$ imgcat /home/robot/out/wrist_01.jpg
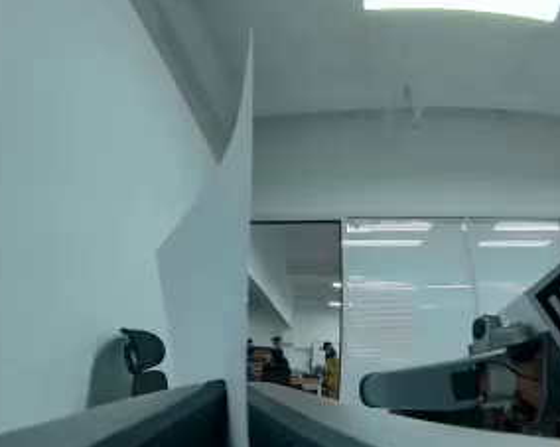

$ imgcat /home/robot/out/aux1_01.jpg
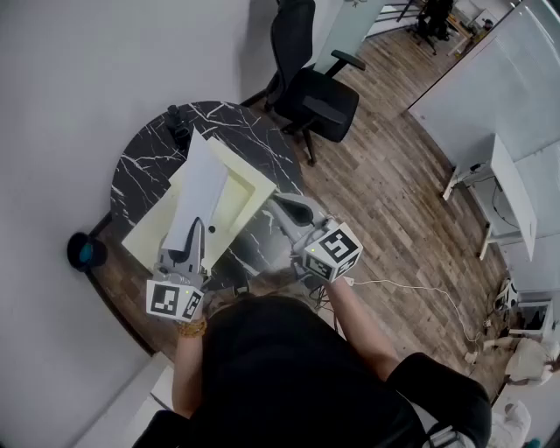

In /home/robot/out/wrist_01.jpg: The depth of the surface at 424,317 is 2.4 m.
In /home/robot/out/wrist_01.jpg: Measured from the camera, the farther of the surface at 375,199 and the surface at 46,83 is the surface at 375,199.
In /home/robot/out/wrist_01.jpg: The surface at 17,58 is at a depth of 0.6 m.
